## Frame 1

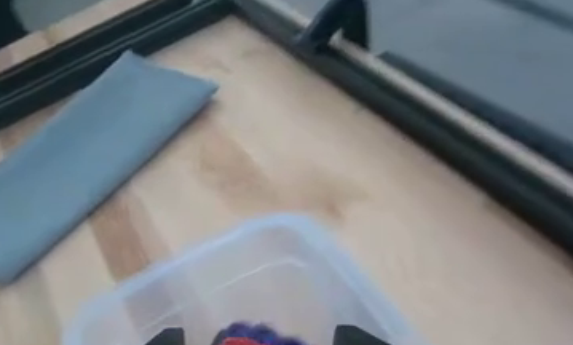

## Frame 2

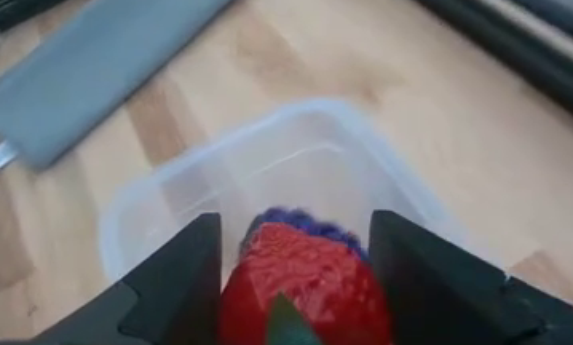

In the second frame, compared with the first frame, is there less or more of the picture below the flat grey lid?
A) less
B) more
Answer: B) more
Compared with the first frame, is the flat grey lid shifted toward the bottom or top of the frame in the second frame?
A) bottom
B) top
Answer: B) top
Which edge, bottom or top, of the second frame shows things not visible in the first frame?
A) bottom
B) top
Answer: A) bottom
